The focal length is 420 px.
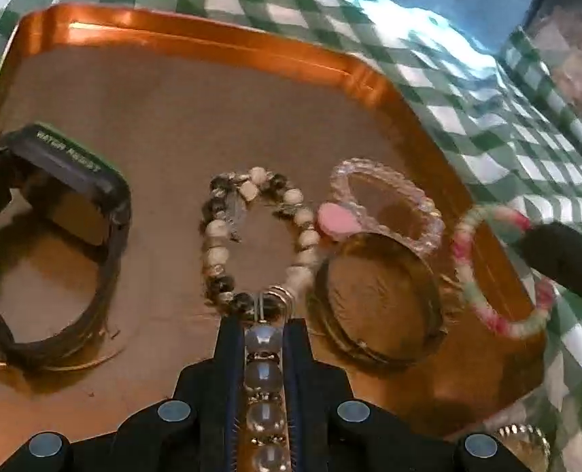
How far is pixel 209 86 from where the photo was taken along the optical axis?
0.734 feet

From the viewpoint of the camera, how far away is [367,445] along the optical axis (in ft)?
0.225

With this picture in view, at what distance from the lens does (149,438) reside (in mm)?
68

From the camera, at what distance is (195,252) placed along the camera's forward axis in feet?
0.513

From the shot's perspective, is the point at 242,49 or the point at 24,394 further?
the point at 242,49

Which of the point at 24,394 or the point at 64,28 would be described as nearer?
the point at 24,394

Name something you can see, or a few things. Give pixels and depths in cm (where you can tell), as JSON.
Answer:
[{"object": "copper tray", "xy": [190, 22], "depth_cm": 23.1}, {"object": "black watch", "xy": [68, 174], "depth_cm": 10.6}, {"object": "gold bangle", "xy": [326, 303]}, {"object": "black-and-white bead bracelet", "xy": [217, 229]}, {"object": "clear crystal bracelet", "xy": [421, 195]}]

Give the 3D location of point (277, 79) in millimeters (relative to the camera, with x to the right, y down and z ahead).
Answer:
(-8, -101, 257)

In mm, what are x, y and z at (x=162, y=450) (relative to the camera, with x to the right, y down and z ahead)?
(-23, 39, 67)

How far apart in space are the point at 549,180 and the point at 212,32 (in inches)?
13.80

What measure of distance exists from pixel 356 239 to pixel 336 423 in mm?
118

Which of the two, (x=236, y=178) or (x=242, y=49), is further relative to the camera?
(x=242, y=49)

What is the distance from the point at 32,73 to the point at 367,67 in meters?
0.226

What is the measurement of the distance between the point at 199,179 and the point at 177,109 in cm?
4.9

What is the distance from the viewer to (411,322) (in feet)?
0.583

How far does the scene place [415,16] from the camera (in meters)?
0.457

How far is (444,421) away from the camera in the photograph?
153 millimetres

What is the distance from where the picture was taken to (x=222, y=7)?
0.945ft
